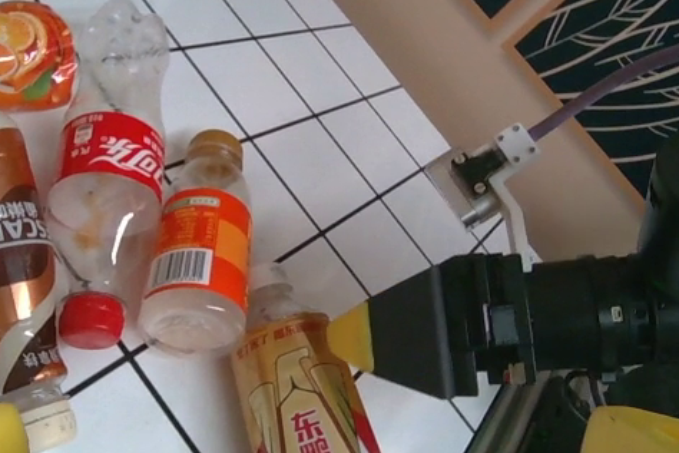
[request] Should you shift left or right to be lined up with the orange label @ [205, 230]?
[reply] Left
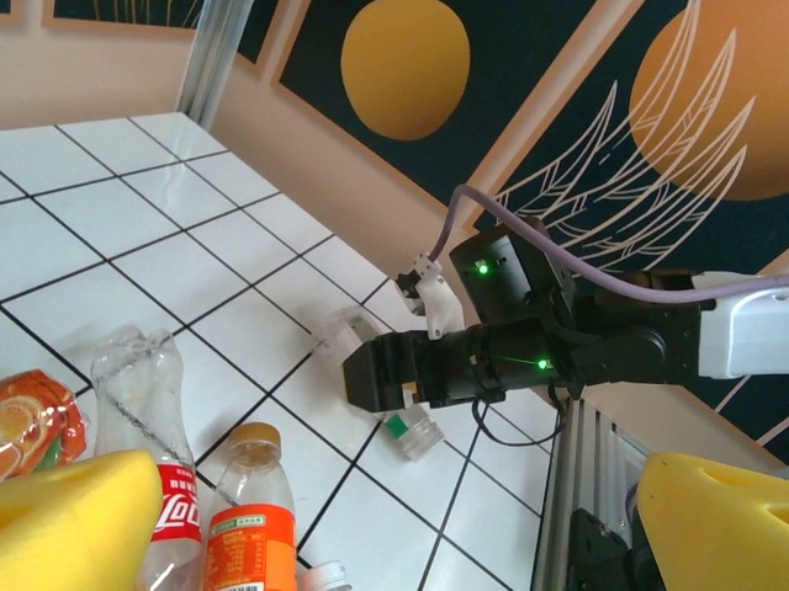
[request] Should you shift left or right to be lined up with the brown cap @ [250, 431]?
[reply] Left
